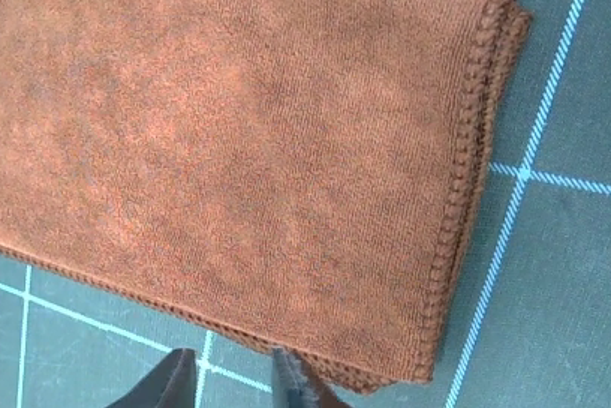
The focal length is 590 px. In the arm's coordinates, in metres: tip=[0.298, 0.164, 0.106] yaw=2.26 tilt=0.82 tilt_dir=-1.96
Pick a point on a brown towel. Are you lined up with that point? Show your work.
Brown towel: at (229, 132)
Going straight down, the gripper lands at: (332, 309)
Gap right in the image ≈ -0.041 m
Gap up in the image ≈ 0.065 m
Image right, in the arm's axes = (cos(yaw), sin(yaw)) = (cos(2.26), sin(2.26)) = (-0.636, 0.772)
Image up, in the arm's axes = (-sin(yaw), cos(yaw)) = (-0.772, -0.636)
Move = gap right × image right + gap up × image up = -0.041 × (-0.636, 0.772) + 0.065 × (-0.772, -0.636) = (-0.024, -0.073) m
New position = tip + move = (0.298, 0.164) + (-0.024, -0.073) = (0.274, 0.091) m
Distance to move = √((-0.024)² + (-0.073)²) = 0.077 m
Lined up (within 0.02 m)? 0.077 ≥ 0.02, so no
